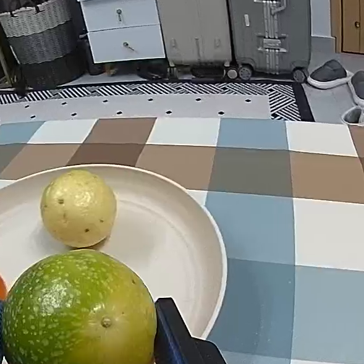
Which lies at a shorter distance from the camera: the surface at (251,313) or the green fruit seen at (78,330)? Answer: The green fruit seen at (78,330), by the look of it.
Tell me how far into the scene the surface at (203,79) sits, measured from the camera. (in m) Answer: Looks like 1.785 m.
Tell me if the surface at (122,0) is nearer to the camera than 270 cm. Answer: Yes
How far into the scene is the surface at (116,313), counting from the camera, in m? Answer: Its depth is about 0.089 m.
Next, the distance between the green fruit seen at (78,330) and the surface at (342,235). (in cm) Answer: 21.7 cm
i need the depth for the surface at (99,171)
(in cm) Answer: It's roughly 28.6 cm from the lens.
